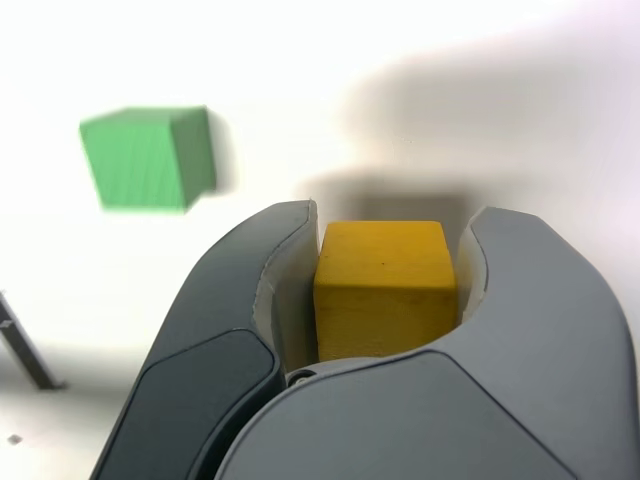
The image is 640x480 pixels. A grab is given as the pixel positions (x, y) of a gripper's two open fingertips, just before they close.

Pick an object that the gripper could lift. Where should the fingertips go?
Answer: [[91, 85], [234, 205]]

